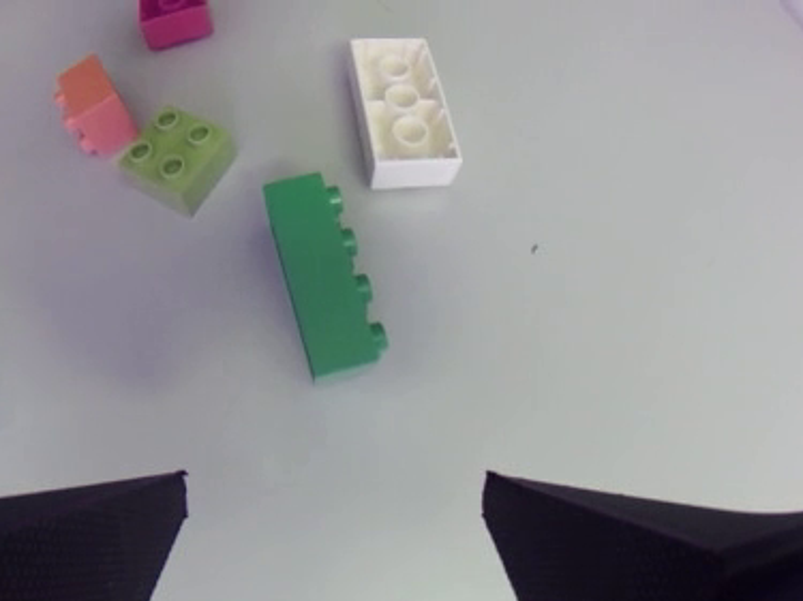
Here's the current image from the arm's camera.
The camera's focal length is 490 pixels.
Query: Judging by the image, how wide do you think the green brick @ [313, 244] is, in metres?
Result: 0.019 metres
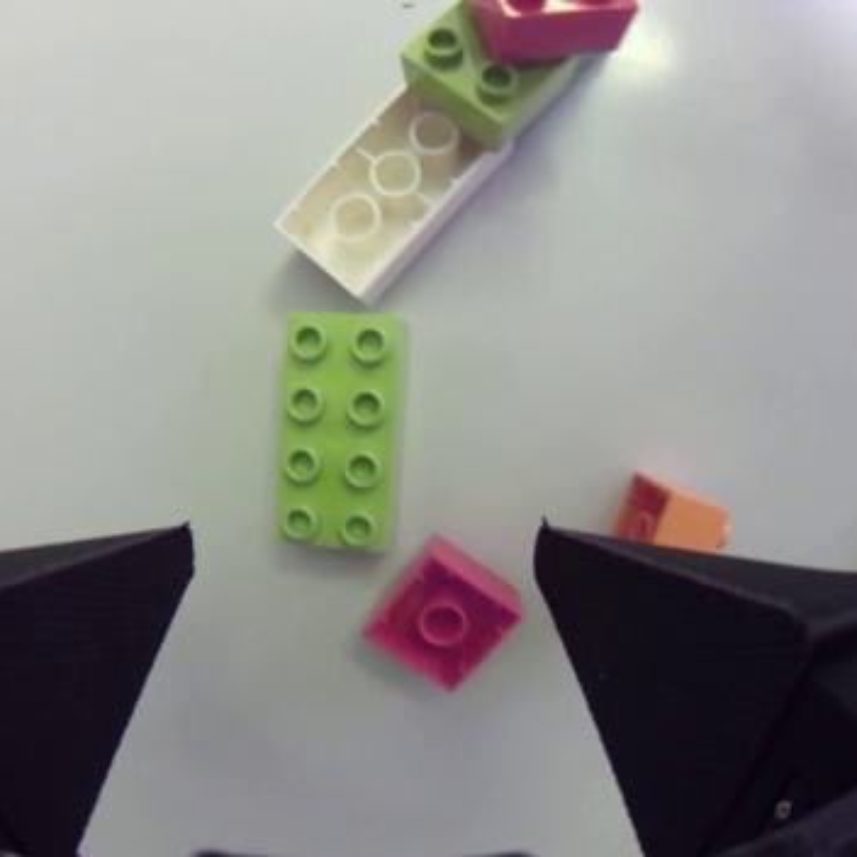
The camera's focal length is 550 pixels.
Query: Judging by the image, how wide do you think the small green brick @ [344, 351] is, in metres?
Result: 0.030 metres
